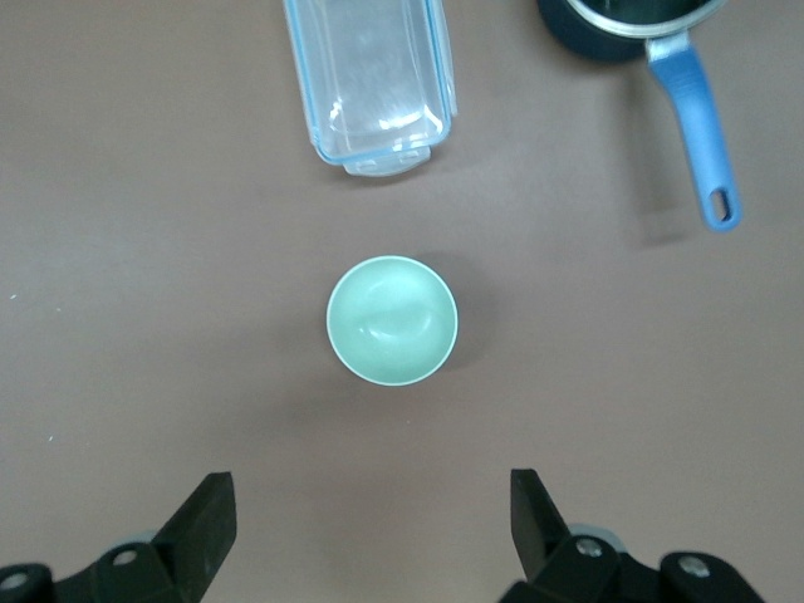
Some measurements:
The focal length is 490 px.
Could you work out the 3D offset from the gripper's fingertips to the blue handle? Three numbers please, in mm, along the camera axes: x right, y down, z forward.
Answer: (245, -270, 256)
